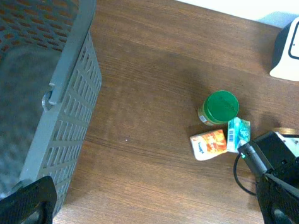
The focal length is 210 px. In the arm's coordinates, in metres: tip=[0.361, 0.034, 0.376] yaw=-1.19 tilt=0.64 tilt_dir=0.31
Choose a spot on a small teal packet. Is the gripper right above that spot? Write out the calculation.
Small teal packet: pixel (238, 131)
Going straight down, the gripper lands at: (149, 159)
Offset right in the picture ≈ 0.196 m
Offset up in the picture ≈ 0.063 m
Picture right, in the arm's axes = (cos(yaw), sin(yaw)) = (cos(-1.19), sin(-1.19)) = (0.372, -0.928)
Picture up, in the arm's axes = (-sin(yaw), cos(yaw)) = (0.928, 0.372)
Move = offset right × picture right + offset up × picture up = 0.196 × (0.372, -0.928) + 0.063 × (0.928, 0.372) = (0.131, -0.158) m
Target = tip + move = (0.361, 0.034) + (0.131, -0.158) = (0.492, -0.124) m
Distance to move = √(0.131² + (-0.158)²) = 0.205 m
Lined up (within 0.02 m)? 0.205 ≥ 0.02, so no
